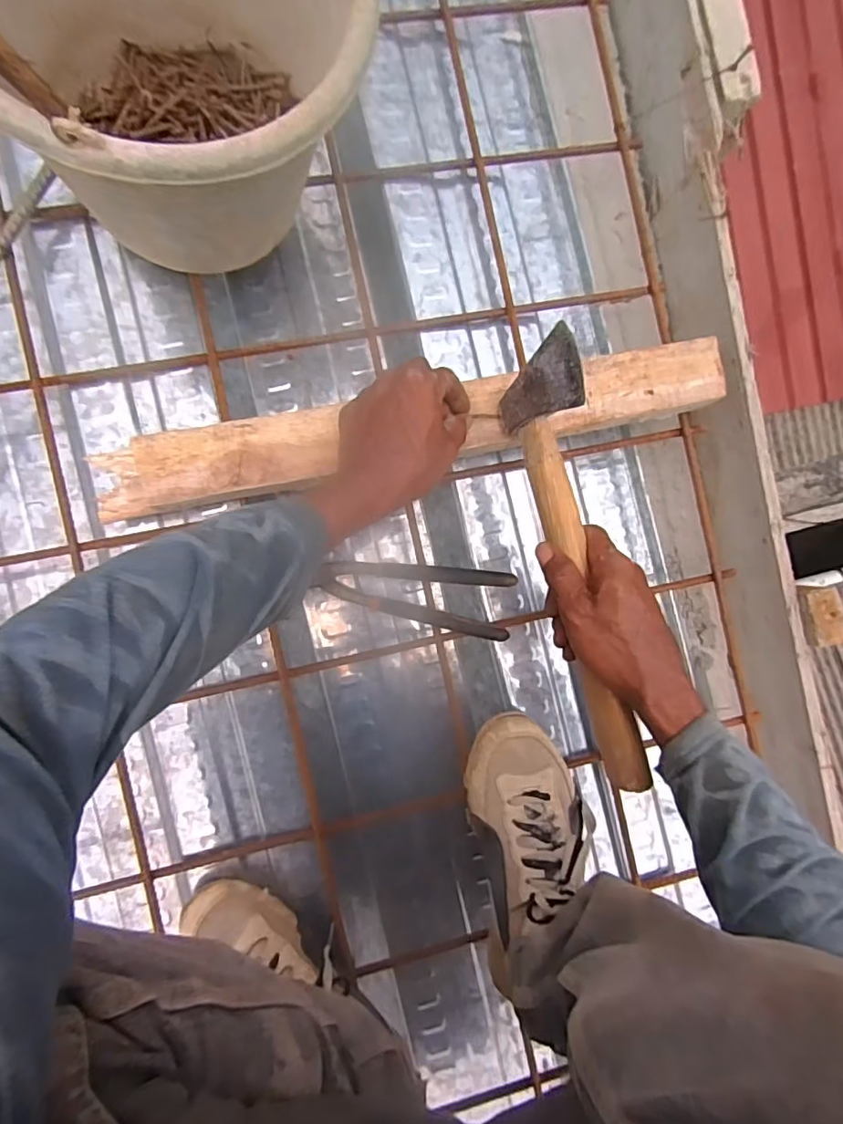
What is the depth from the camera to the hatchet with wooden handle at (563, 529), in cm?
42.3
